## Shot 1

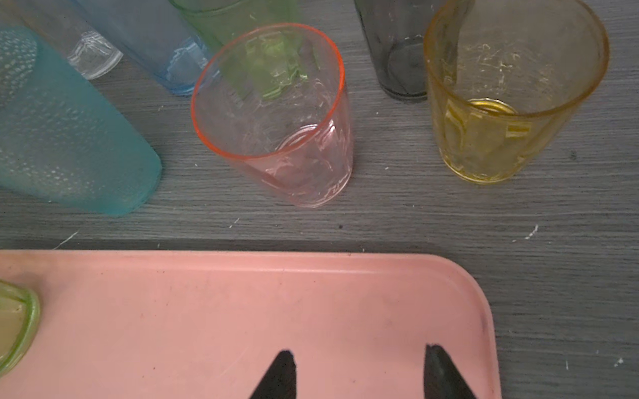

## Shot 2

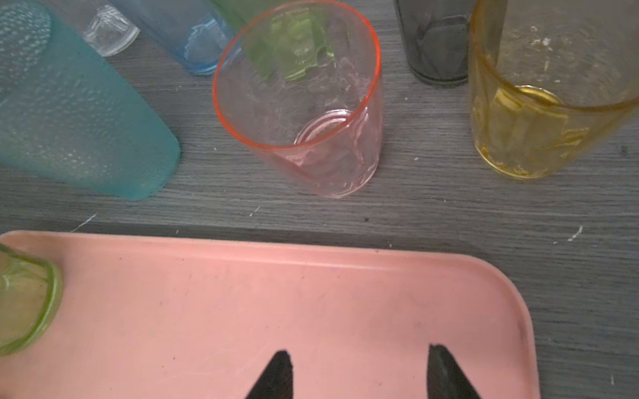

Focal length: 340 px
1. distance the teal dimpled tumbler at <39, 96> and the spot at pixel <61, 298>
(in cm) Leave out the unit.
14.7
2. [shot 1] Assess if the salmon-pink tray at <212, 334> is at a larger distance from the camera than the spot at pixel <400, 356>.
yep
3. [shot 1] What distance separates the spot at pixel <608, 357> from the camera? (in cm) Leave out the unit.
16.8
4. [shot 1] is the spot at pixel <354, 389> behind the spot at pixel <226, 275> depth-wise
nope
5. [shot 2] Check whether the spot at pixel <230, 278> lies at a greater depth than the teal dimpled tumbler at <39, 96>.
yep
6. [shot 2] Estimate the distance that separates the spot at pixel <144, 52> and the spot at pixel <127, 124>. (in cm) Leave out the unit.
14.8
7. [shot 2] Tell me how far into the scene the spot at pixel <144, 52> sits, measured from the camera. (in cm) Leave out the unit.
33.6
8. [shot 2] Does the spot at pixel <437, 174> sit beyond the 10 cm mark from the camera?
yep
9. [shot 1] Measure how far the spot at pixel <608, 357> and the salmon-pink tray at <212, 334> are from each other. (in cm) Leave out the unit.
22.7
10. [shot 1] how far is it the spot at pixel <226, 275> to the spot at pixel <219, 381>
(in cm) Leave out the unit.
5.7
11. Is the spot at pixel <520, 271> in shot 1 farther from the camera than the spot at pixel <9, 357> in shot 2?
nope
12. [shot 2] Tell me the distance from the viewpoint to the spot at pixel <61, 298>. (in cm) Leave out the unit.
26.6
